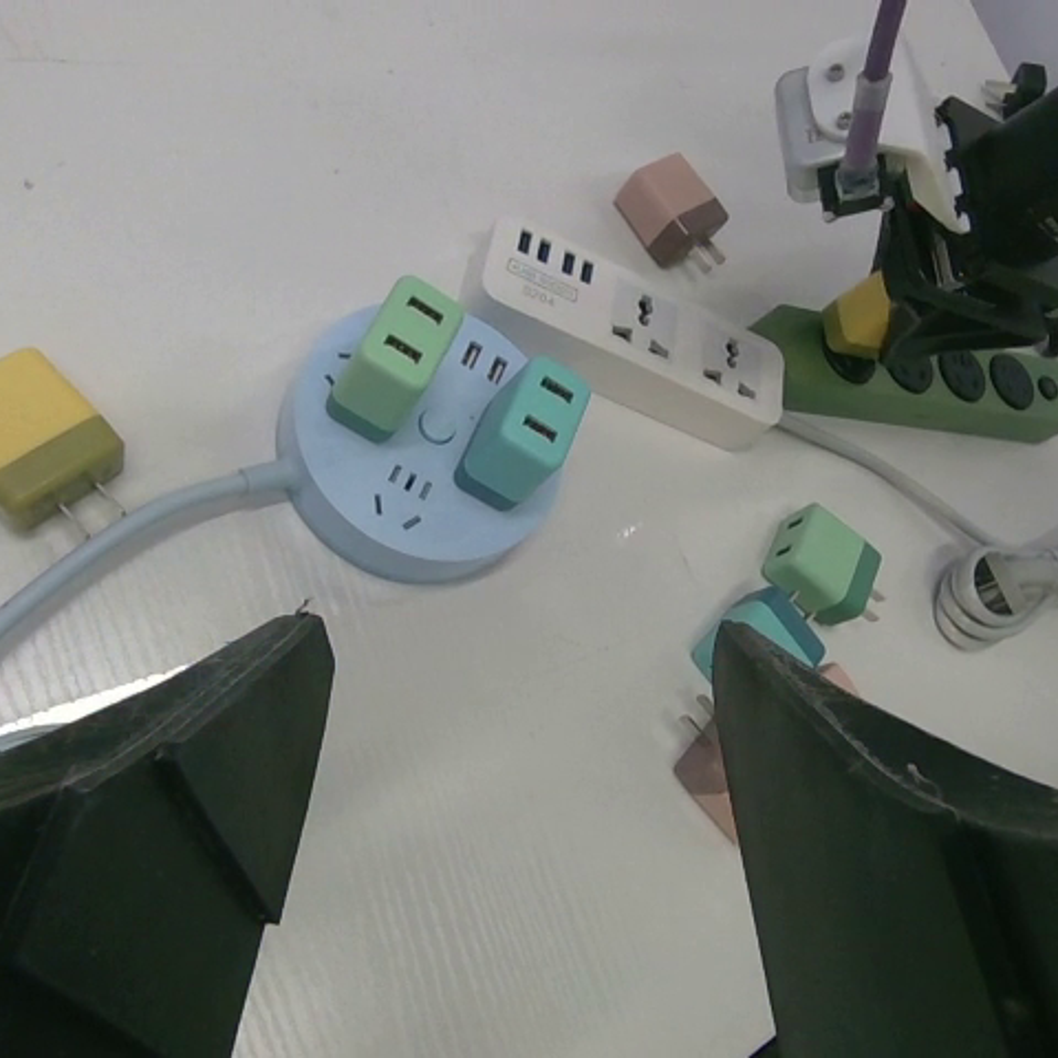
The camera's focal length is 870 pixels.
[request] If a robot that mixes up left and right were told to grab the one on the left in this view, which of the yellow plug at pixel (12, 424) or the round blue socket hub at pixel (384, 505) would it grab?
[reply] The round blue socket hub
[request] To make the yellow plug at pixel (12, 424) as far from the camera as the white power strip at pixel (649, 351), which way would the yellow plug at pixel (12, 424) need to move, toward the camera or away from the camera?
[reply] Away from the camera
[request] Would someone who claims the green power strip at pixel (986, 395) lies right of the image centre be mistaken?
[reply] No
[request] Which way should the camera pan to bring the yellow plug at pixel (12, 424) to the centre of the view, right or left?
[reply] Left
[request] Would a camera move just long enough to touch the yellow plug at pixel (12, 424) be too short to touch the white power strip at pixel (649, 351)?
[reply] Yes
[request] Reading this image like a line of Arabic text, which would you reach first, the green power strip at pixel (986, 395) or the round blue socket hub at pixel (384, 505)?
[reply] The green power strip
